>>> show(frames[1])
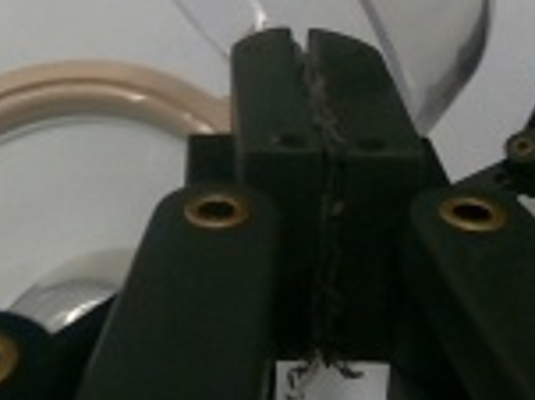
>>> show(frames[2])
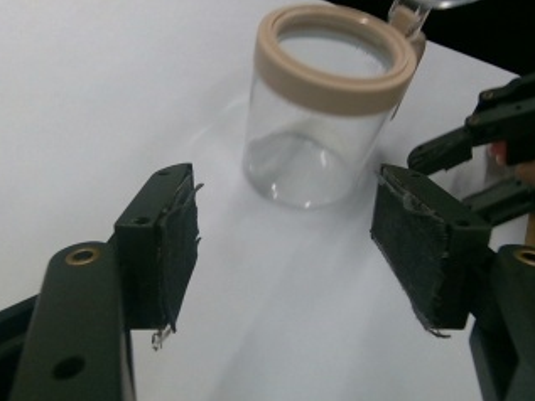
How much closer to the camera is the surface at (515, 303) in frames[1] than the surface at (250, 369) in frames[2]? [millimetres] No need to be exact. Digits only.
104
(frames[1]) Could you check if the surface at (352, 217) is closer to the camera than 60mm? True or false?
false
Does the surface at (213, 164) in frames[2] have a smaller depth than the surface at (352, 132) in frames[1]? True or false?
false
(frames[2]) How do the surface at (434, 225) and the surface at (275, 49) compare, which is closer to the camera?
surface at (434, 225)
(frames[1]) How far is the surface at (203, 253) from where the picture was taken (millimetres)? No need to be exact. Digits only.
71
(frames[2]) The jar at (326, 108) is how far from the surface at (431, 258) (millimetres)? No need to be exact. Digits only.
102
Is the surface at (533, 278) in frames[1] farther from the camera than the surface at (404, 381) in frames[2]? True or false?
false
